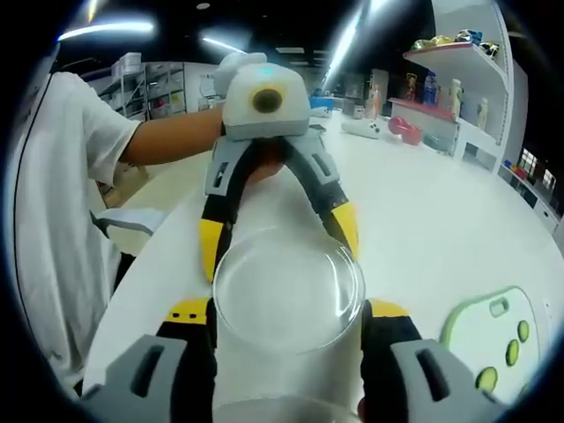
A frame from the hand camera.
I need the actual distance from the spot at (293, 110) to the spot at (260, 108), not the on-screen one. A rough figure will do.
Approximately 3 centimetres.
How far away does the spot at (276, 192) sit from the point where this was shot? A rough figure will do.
Estimated at 23 centimetres.
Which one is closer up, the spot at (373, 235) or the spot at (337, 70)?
The spot at (373, 235) is the nearer one.
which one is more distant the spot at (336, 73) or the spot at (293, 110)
Farther: the spot at (336, 73)
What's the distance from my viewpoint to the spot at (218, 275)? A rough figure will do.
The camera is 13 centimetres from the spot at (218, 275).
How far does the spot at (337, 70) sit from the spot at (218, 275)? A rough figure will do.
Around 655 centimetres, point to point.
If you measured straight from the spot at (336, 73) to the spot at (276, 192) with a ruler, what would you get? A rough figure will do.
My estimate is 640 centimetres.
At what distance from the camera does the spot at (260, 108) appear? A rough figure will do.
Its depth is about 13 centimetres.
